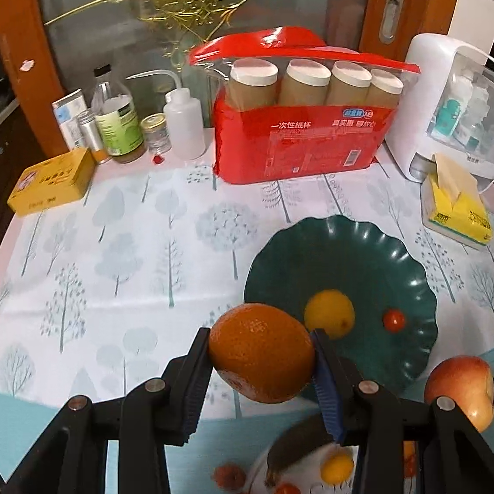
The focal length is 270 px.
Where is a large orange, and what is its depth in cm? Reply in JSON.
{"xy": [262, 351], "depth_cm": 9.2}
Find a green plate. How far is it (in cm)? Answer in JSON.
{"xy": [332, 253], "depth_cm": 33.6}
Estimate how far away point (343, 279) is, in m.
0.320
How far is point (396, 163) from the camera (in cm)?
45.5
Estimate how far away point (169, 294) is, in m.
0.310
